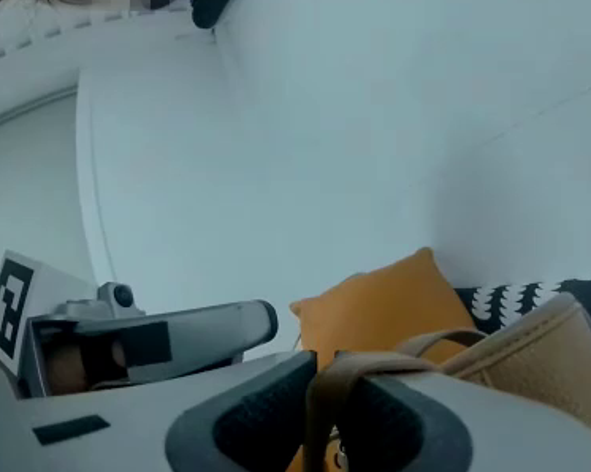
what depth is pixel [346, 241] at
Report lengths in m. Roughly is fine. About 0.9 m
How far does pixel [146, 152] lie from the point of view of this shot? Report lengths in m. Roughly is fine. About 1.3 m
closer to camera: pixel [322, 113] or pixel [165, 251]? Pixel [322, 113]
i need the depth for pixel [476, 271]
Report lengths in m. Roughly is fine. About 0.4 m
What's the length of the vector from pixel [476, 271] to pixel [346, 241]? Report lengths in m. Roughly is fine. About 0.5 m
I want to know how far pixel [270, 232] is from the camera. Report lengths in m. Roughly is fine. About 1.4 m
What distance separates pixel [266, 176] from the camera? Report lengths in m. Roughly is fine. About 1.4 m
